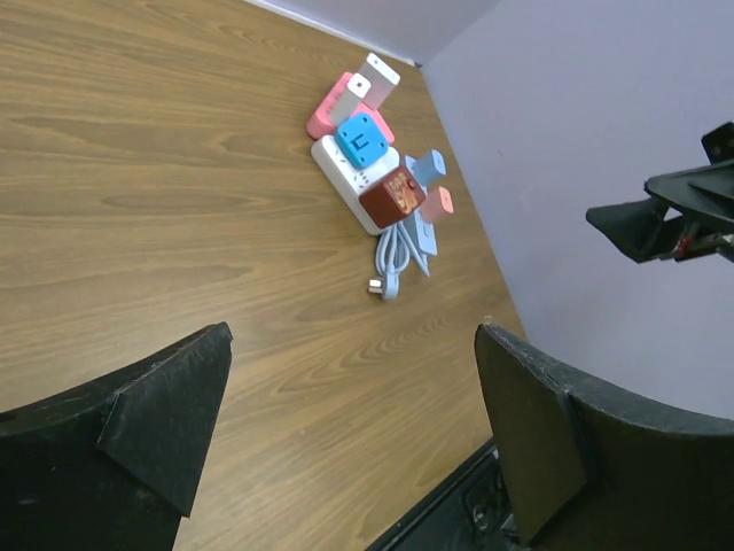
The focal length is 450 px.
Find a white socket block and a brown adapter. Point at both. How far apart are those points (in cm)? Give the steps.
White socket block: pixel (383, 79), depth: about 63.2 cm
Brown adapter: pixel (396, 195), depth: about 56.1 cm
Offset in the image plane: about 17.8 cm
Depth offset = 63.2 - 56.1 = 7.1 cm
Straight-line distance = sqrt(offset in the image plane^2 + depth offset^2) = sqrt(17.8^2 + 7.1^2) = 19.2 cm
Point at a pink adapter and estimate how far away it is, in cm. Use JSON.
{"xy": [319, 125], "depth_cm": 59.9}
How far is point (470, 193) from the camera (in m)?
0.94
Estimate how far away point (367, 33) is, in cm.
80.9
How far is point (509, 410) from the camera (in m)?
0.12
